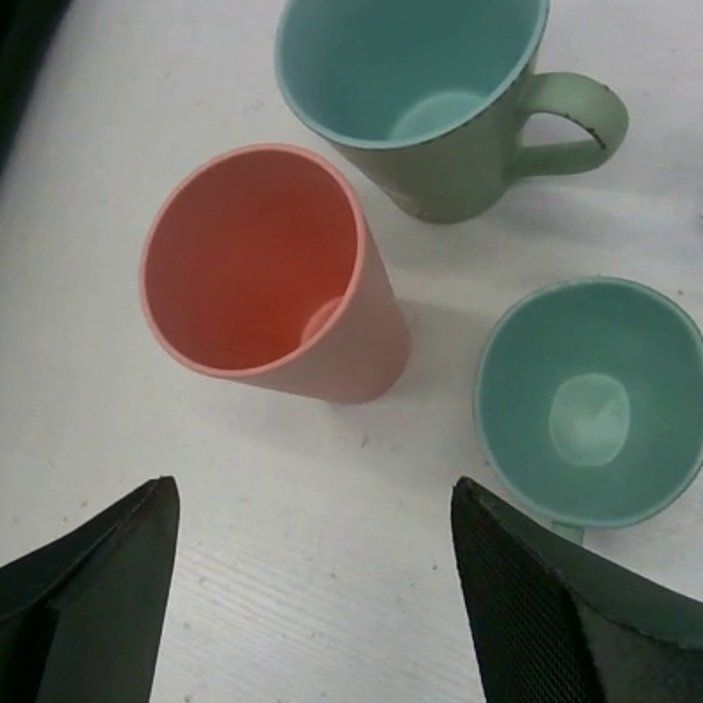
Answer with one object name: which is closer to the gripper's fingertips, the teal mug or the salmon tumbler? the salmon tumbler
Is the smaller teal cup inside the sphere of radius 50 centimeters centered on the gripper fingertips? yes
